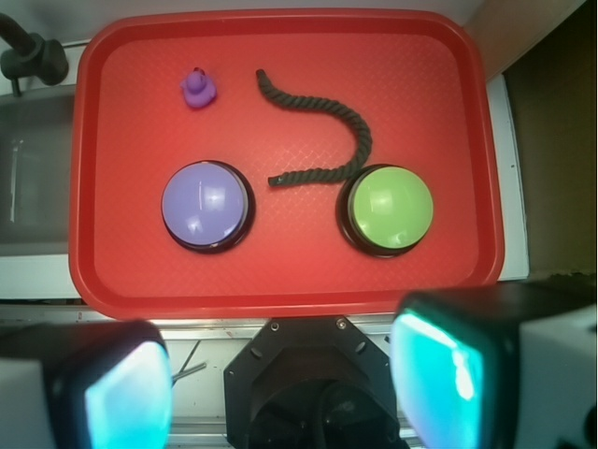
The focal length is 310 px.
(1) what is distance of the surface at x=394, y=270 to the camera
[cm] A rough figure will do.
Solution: Approximately 29 centimeters
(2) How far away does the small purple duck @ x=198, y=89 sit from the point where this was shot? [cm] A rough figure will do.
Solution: Approximately 28 centimeters
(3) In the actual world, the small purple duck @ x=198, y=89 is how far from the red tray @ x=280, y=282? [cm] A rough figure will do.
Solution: Approximately 19 centimeters
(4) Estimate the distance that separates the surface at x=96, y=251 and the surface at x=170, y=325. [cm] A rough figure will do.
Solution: Approximately 10 centimeters
